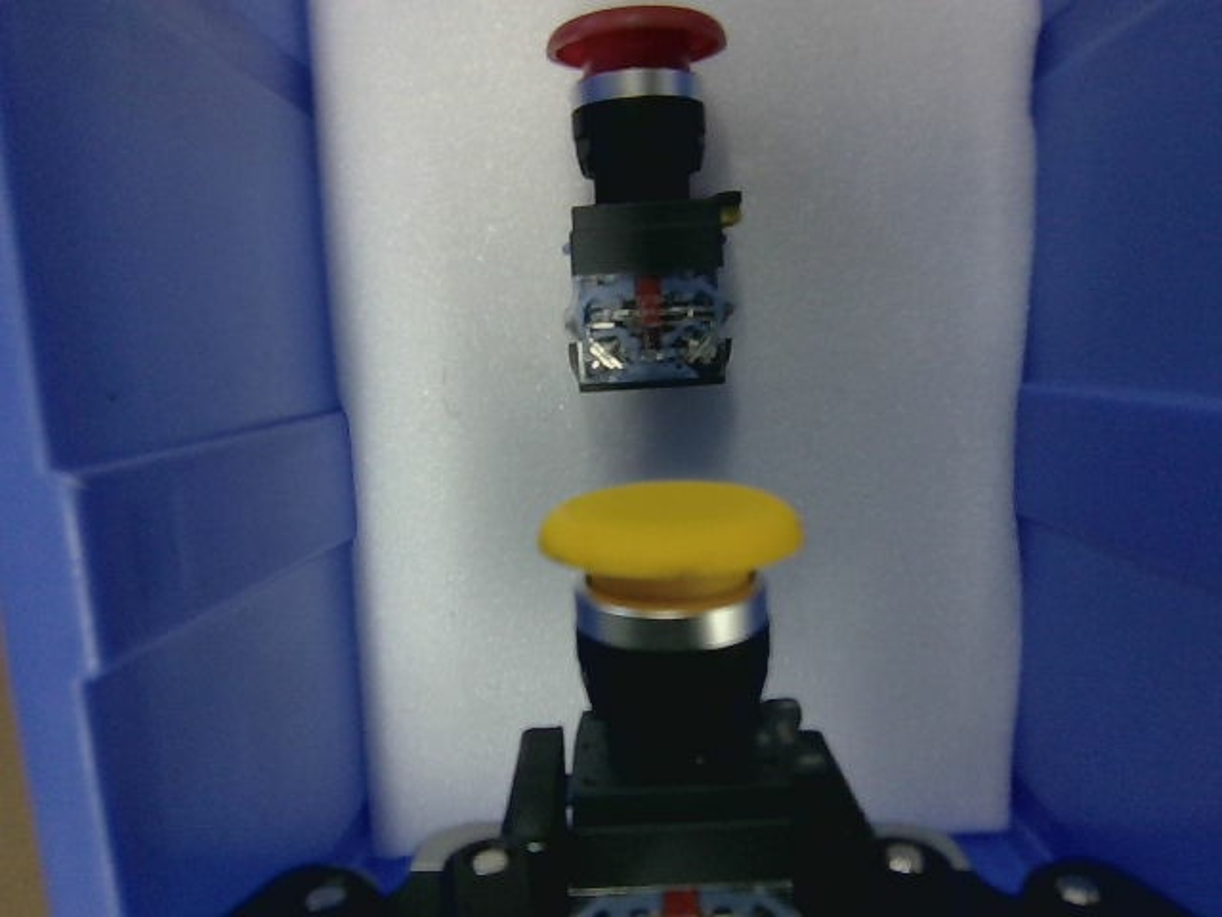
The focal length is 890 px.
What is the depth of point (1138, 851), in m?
0.178
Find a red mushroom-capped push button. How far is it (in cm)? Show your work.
Pixel: (631, 37)
Endpoints: (548, 44), (724, 34)
Size in the image = √((724 - 548)² + (44 - 34)²) = 176 px
Actual size ≈ 3.7 cm
Depth = focal length × actual size / size in the image = 890 × 3.7 / 176 = 18.7 cm
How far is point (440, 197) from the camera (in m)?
0.217
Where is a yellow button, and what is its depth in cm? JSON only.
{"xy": [659, 539], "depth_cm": 12.7}
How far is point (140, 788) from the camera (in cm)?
13.8
